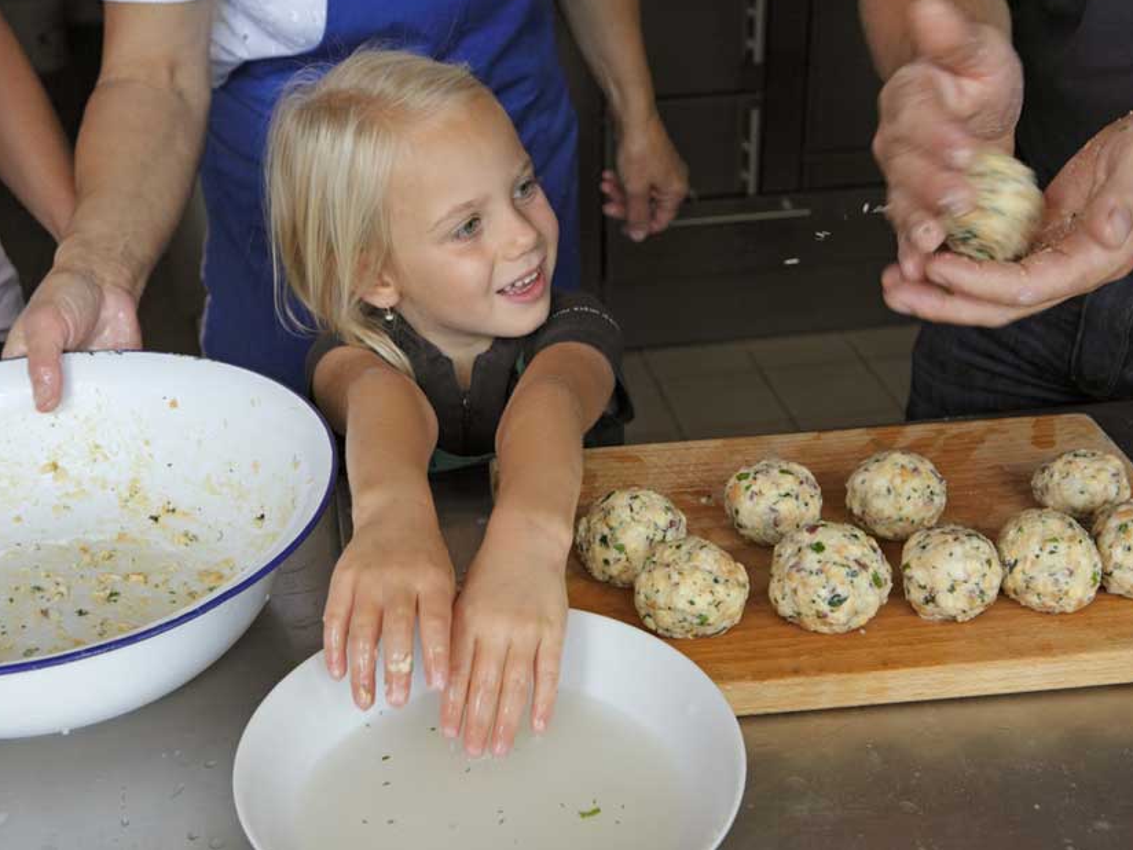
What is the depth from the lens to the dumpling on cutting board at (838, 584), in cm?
99.9
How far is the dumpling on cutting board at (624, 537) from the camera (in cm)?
109.3
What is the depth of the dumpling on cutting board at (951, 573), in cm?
99.9
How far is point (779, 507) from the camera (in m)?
1.116
